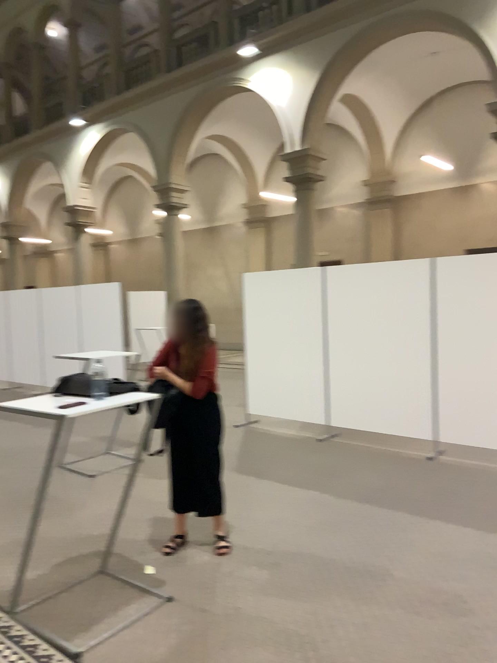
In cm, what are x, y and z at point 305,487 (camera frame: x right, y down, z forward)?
(47, 133, 451)

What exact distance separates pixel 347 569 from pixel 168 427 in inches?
52.1

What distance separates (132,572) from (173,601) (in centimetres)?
41

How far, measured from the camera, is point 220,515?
3.54 meters

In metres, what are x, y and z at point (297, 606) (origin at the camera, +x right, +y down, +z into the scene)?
(0.25, 1.43, 2.80)

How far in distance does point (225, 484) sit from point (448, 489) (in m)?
1.79

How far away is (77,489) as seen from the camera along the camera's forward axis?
4.59 m

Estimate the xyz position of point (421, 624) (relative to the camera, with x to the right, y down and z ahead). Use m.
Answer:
(0.83, 1.43, 2.63)

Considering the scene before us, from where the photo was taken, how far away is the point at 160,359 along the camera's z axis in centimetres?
349

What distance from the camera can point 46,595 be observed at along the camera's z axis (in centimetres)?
296

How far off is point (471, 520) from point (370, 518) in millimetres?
681

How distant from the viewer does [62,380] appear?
3.02m

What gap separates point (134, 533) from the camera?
3.73 metres

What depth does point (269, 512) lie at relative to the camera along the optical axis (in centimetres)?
401

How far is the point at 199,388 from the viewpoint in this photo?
10.9ft

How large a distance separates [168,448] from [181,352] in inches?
24.2

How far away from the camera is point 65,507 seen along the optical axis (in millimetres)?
4195
